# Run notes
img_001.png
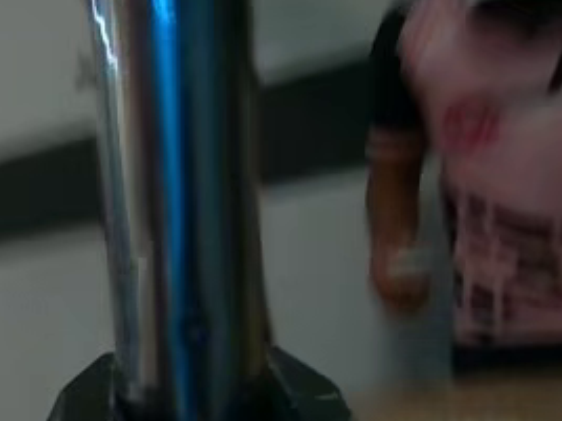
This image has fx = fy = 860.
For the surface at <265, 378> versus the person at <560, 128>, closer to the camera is the surface at <265, 378>.
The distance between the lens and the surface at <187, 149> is eighty-two millimetres.
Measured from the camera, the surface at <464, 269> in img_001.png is one thousand one hundred seventy-four millimetres away.
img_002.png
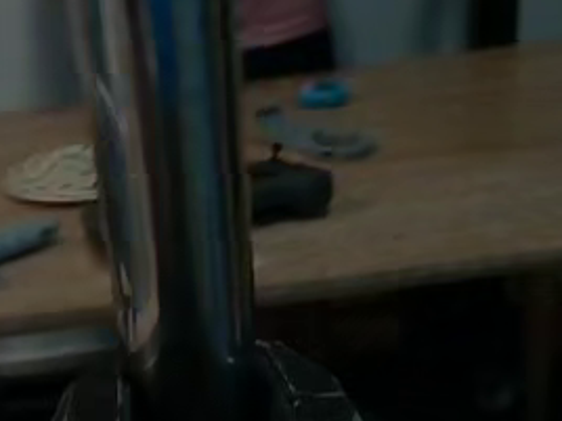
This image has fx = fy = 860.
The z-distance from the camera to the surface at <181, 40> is eighty-three millimetres.
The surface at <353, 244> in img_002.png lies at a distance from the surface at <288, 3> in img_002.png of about five hundred fifty-three millimetres.
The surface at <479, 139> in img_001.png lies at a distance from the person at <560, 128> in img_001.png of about ninety-three millimetres.
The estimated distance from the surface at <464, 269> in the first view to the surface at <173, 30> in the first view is one thousand one hundred twenty-five millimetres.
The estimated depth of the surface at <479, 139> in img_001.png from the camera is one thousand one hundred five millimetres.
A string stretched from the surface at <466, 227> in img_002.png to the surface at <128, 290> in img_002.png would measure five hundred seventy-four millimetres.
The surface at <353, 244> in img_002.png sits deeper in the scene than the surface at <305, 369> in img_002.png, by five hundred twenty-six millimetres.
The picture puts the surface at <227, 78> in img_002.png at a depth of eighty-seven millimetres.
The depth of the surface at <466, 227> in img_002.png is six hundred forty-five millimetres.
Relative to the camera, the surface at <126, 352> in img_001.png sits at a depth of eighty-five millimetres.
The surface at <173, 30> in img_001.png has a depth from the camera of eighty millimetres.
